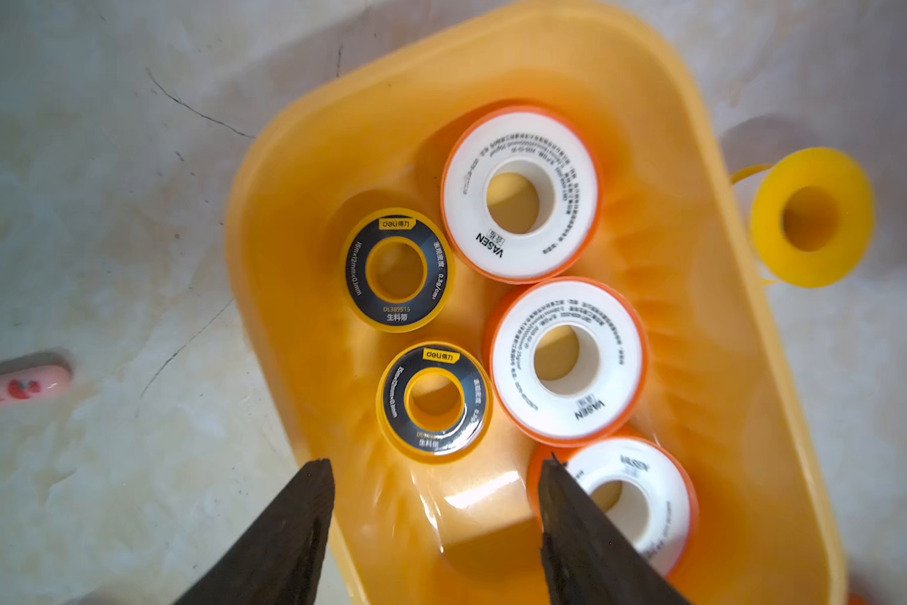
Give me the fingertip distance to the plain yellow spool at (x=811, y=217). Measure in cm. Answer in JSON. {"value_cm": 19.9}
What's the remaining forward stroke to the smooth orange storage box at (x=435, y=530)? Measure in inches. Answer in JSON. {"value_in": 1.6}
